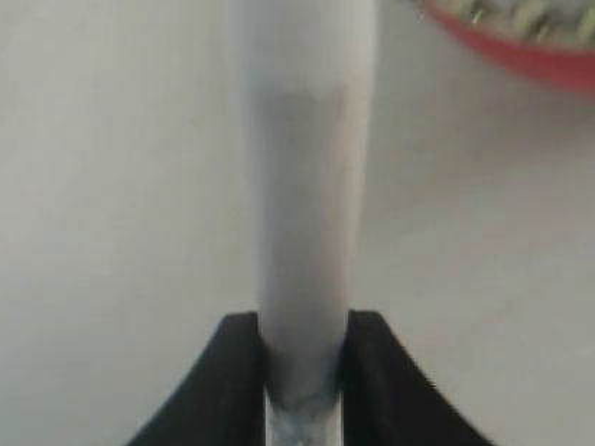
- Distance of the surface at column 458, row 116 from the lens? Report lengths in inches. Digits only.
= 9.6
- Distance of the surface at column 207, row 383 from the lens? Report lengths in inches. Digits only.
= 3.6
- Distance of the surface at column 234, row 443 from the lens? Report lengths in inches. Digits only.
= 3.2
